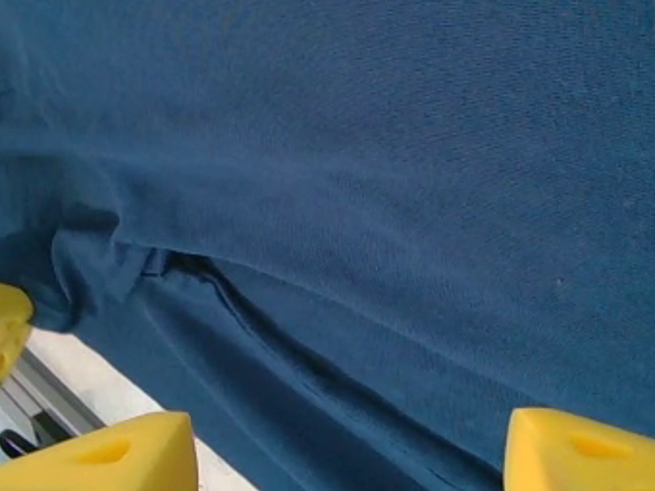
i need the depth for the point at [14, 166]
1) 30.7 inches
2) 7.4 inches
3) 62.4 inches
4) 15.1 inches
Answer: 4
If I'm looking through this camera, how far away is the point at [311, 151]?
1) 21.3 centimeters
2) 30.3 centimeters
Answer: 1
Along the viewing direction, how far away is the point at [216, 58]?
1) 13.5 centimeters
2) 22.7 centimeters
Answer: 2
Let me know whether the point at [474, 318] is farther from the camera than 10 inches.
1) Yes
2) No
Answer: 2
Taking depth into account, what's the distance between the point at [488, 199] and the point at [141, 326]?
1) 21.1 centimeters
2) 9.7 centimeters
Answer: 1
